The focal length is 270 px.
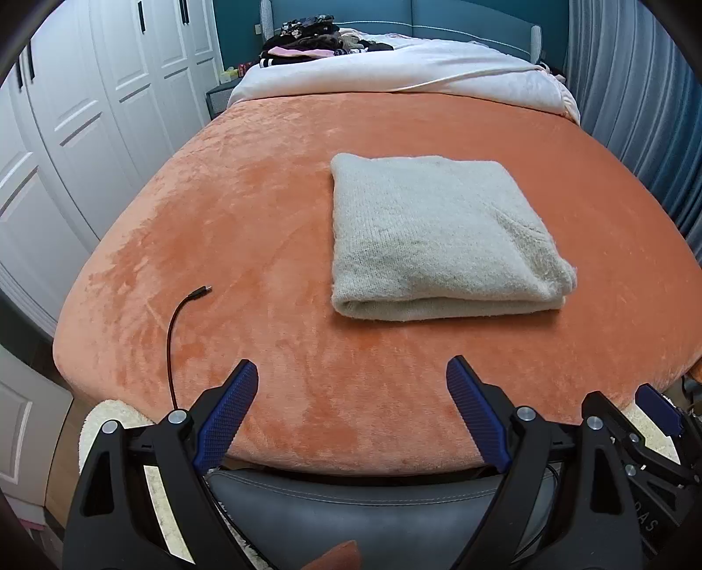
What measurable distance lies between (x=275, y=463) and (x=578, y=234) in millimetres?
480

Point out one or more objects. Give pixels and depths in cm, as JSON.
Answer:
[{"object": "folded beige knit garment", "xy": [439, 237], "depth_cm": 21.8}]

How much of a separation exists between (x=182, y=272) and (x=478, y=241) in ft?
1.007

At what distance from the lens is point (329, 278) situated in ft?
0.867

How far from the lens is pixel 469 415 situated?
8.4cm

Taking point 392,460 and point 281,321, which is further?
point 281,321

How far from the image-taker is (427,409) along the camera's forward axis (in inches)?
7.03

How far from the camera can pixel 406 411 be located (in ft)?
0.589

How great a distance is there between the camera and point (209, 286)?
10.01 inches

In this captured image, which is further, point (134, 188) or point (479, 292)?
point (134, 188)

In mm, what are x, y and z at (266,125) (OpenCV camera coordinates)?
(-210, -401, 562)

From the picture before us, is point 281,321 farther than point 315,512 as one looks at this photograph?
Yes

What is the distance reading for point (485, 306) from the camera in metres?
0.220

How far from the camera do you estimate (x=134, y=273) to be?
0.860 ft

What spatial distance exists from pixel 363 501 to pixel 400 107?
0.854 m

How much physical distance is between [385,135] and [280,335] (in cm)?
46.1

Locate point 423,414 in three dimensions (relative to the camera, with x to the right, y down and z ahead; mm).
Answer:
(53, 93, 177)

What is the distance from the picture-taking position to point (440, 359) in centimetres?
20.2
